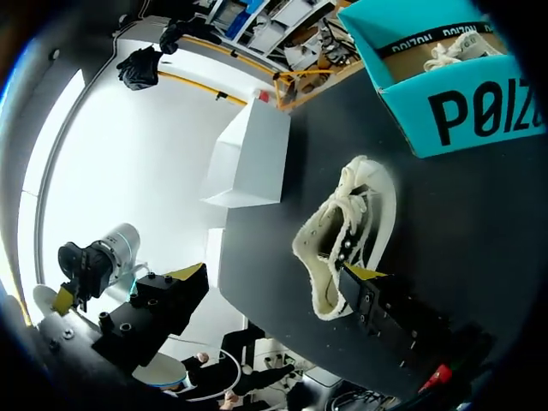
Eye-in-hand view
(1) What's the 3D distance the spot at pixel [341, 79] to the spot at pixel [184, 83]?
Solution: Measured point to point, the spot at pixel [341, 79] and the spot at pixel [184, 83] are 1.67 m apart.
(2) Would you say the spot at pixel [184, 83] lies more than 0.8 m from where the camera is? True or false?
Solution: true
(3) Depth to the spot at pixel [341, 79], please.
Solution: The camera's distance to the spot at pixel [341, 79] comes out to 1.33 m.
(4) Along the viewing direction, how far away is the spot at pixel [266, 354]?
Solution: From the viewpoint of this photo, the spot at pixel [266, 354] is 1.37 m away.
